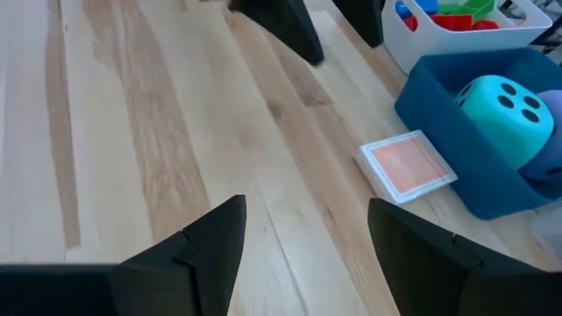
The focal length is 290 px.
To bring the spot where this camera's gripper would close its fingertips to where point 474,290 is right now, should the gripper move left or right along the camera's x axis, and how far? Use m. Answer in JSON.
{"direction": "right", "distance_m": 0.027}

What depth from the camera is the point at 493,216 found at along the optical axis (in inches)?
11.07

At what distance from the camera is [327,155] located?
291 millimetres

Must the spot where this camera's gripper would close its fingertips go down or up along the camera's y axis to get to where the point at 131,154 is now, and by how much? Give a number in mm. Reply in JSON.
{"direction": "up", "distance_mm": 23}

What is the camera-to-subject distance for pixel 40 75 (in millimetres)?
257

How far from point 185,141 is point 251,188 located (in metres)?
0.074

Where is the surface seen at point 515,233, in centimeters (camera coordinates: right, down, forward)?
(24.5, 7.9, 29.6)

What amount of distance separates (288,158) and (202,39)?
0.615 feet

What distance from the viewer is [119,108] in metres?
0.260

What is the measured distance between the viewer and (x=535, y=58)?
0.406m

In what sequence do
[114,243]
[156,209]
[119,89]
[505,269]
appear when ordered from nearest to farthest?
1. [505,269]
2. [114,243]
3. [156,209]
4. [119,89]

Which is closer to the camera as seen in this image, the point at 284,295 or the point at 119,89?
the point at 284,295

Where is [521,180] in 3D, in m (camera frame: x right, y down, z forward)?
(0.205, 0.018, 0.242)

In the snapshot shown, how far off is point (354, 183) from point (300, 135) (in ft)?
0.237

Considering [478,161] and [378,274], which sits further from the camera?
[478,161]

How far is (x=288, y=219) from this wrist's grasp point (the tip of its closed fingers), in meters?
0.137

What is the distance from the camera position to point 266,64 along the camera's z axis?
1.135 ft

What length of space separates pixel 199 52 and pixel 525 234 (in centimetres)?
40.8

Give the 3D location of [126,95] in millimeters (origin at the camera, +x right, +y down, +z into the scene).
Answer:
(-148, -61, 270)

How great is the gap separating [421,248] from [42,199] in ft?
0.799

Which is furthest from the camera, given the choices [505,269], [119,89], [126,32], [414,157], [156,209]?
[126,32]

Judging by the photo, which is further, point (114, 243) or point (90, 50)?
point (90, 50)

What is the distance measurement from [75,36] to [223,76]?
0.512 ft

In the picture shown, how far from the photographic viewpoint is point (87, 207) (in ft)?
0.677

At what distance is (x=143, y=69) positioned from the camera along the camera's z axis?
292mm

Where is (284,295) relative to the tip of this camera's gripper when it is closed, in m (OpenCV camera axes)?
(-0.008, 0.081, 0.099)

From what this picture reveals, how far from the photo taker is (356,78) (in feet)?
1.233
